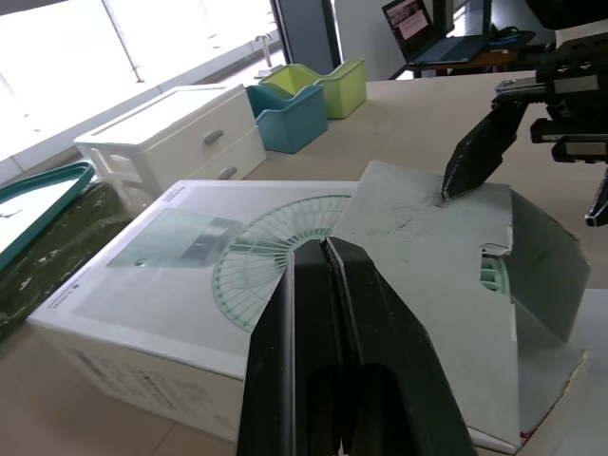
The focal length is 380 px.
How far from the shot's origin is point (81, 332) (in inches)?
7.23

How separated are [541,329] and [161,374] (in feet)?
0.67

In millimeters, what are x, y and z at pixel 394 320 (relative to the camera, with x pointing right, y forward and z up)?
(15, 64, -17)

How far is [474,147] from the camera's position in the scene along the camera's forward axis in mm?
199

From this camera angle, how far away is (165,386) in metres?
0.18

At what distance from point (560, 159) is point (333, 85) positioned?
392 millimetres

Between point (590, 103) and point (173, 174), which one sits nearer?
point (590, 103)

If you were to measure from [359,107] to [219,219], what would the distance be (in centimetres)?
43.2

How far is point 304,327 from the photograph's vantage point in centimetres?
6.1

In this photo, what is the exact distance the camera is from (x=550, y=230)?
0.646 feet

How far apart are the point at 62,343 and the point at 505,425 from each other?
214 millimetres

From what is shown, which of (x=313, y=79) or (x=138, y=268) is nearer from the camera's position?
(x=138, y=268)

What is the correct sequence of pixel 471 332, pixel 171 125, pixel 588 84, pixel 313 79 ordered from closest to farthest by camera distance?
1. pixel 471 332
2. pixel 588 84
3. pixel 171 125
4. pixel 313 79

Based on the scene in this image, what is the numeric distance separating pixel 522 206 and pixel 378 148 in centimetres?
29.0

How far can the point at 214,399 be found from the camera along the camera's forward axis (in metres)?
0.17

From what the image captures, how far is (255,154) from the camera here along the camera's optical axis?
0.49m

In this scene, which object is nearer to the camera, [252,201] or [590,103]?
[590,103]

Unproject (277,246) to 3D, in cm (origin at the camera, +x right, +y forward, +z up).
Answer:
(-1.6, 20.6, -1.2)

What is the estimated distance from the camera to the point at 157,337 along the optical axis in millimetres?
169

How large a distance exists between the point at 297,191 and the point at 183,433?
0.16 m

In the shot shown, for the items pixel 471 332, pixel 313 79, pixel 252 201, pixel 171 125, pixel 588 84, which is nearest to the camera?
pixel 471 332

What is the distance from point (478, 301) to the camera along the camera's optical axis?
146 mm

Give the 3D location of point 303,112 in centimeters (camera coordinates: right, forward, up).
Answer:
(-0.4, 50.4, 15.1)
